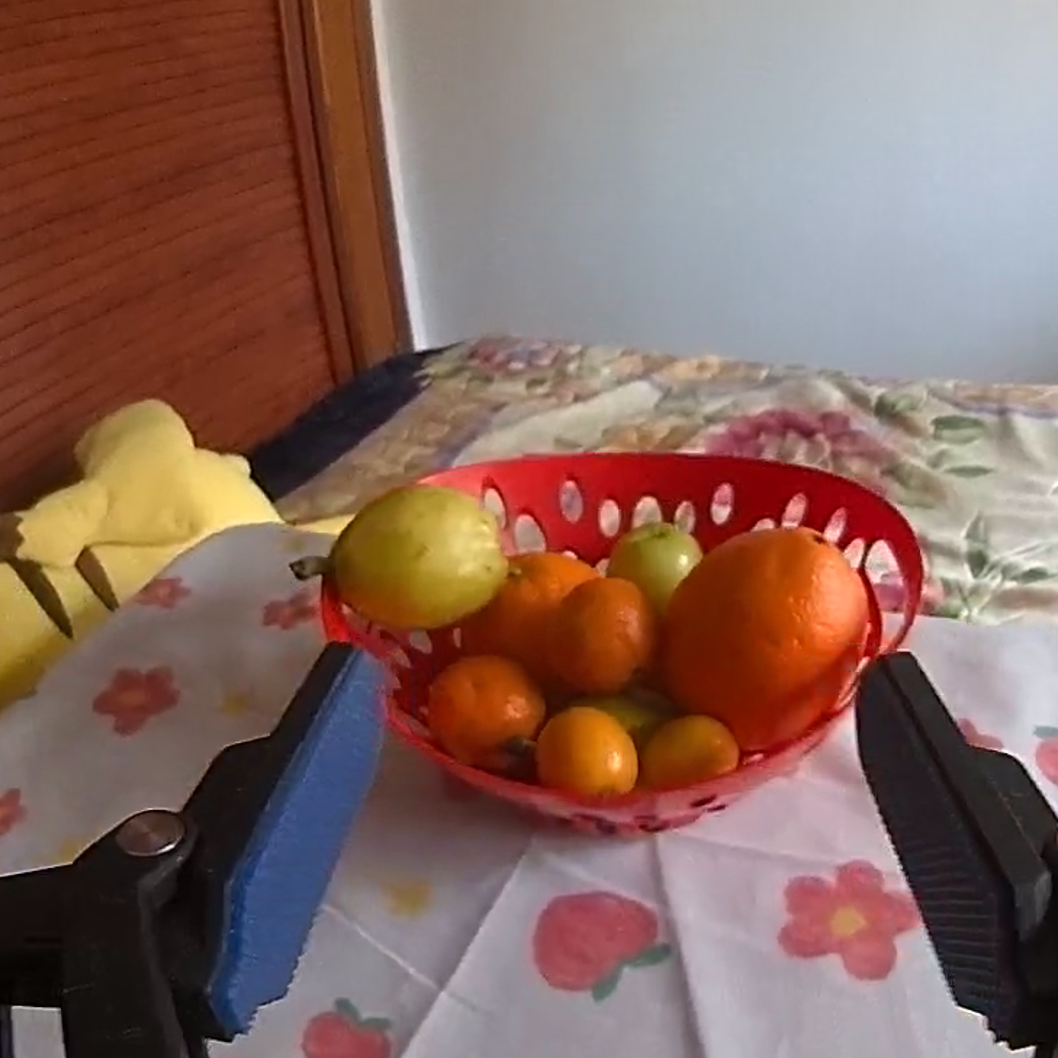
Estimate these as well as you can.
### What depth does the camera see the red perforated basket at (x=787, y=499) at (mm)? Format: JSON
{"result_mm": 438}

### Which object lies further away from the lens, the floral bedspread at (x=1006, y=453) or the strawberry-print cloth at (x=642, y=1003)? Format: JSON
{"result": "floral bedspread"}

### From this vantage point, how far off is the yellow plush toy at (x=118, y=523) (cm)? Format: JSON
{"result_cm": 69.3}

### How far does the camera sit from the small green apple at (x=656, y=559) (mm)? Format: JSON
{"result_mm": 418}

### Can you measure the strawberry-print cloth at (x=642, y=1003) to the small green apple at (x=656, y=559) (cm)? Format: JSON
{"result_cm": 20.4}

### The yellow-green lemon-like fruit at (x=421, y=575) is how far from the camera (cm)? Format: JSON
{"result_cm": 34.1}

